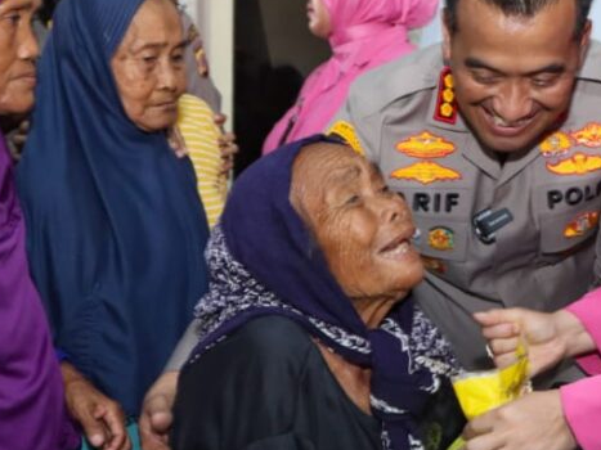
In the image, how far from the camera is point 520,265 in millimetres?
2142

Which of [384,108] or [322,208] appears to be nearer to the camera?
[322,208]

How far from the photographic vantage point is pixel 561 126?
2040 mm

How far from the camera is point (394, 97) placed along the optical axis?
2.11 m

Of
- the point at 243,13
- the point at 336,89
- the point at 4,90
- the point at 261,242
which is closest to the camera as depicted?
the point at 261,242

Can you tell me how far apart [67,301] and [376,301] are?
23.3 inches

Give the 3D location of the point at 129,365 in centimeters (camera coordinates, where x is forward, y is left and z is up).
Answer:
(196, 28, -23)

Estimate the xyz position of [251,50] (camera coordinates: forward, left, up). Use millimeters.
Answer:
(4653, 189, 684)

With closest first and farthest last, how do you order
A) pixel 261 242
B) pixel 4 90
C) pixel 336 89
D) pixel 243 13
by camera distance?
pixel 261 242
pixel 4 90
pixel 336 89
pixel 243 13

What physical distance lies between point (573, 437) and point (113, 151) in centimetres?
99

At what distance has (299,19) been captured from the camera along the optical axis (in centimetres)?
454

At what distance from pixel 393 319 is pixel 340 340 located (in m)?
0.21

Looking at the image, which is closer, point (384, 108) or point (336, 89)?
point (384, 108)

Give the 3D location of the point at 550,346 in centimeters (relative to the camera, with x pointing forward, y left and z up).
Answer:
(176, -38, -18)

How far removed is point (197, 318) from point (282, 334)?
25 centimetres

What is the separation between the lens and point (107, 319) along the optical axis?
76.9 inches

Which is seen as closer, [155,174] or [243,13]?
[155,174]

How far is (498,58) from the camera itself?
5.86 feet

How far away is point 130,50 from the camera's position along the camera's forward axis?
209cm

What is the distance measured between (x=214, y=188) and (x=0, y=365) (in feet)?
2.10

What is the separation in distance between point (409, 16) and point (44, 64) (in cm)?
136

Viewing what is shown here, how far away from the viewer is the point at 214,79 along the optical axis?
478 centimetres

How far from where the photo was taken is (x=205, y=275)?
209 centimetres
